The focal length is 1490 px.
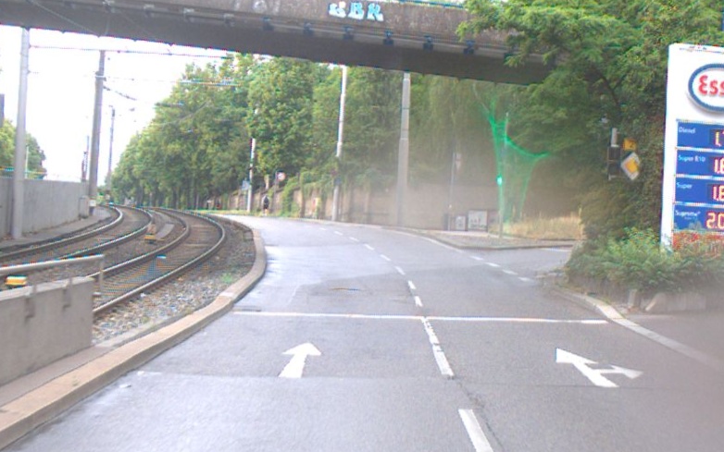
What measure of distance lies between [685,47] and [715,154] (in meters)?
2.04

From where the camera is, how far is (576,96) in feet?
105

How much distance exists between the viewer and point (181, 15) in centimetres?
3651

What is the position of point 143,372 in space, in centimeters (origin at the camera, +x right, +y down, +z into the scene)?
(-216, 137, 1476)

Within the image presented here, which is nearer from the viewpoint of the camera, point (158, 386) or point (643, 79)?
point (158, 386)

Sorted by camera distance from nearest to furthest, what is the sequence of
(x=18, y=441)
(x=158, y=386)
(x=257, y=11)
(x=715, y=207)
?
(x=18, y=441), (x=158, y=386), (x=715, y=207), (x=257, y=11)

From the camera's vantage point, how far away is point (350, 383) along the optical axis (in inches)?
577

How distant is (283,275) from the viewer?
35.8 metres

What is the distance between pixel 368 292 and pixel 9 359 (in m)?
19.3

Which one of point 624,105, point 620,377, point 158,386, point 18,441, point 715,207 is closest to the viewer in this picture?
point 18,441

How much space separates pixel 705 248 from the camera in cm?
2682

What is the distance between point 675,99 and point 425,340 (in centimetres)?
1058

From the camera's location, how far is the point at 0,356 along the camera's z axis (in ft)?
38.4

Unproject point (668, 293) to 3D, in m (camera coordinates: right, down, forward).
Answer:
(5.39, 1.13, 26.35)

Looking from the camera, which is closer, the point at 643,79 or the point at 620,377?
the point at 620,377

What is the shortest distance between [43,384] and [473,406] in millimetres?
3628

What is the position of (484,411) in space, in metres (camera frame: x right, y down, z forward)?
(1.03, 1.48, 12.54)

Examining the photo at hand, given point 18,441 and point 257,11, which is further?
point 257,11

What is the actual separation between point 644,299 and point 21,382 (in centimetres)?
1601

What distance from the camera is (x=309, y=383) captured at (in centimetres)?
1444

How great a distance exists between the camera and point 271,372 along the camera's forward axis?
15.5 m

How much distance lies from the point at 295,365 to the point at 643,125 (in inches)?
610

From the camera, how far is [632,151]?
29.8 metres
